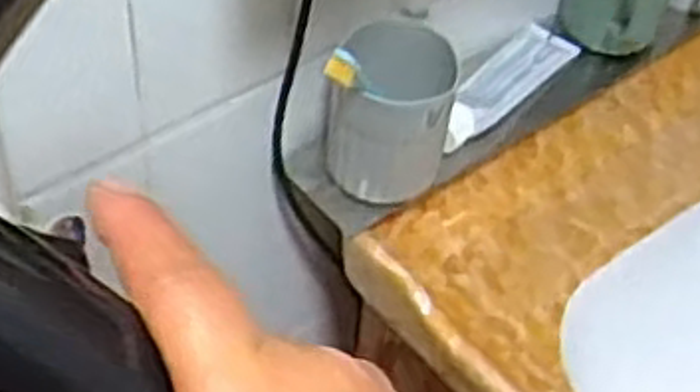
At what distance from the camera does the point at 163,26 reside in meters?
0.722

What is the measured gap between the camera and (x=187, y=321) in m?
0.259

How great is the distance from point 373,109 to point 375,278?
0.129 m

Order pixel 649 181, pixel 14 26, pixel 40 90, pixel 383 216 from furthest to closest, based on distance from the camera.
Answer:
pixel 649 181 > pixel 383 216 > pixel 40 90 > pixel 14 26

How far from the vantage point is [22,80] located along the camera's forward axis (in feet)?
2.220

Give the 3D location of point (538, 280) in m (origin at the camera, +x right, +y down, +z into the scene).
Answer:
(0.143, 0.064, 0.895)

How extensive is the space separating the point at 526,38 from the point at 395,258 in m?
0.238

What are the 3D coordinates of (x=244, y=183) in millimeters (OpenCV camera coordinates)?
(-76, -9, 858)

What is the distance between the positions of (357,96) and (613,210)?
0.952 ft

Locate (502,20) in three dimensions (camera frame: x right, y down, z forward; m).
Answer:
(0.128, -0.147, 0.983)

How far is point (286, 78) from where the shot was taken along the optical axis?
2.686 ft

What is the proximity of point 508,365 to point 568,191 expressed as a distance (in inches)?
7.46

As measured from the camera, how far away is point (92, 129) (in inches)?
28.82

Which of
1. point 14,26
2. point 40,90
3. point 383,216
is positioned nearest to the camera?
point 14,26

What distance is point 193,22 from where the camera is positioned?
73.5 centimetres

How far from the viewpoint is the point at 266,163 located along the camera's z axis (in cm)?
86.0

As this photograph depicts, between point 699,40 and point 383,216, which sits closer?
point 383,216

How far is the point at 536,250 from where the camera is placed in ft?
2.998

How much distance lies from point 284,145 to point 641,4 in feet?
0.971

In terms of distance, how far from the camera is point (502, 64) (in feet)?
3.117

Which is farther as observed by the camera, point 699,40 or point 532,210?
point 699,40

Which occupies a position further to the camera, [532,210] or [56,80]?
[532,210]

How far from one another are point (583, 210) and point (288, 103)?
26.3 cm
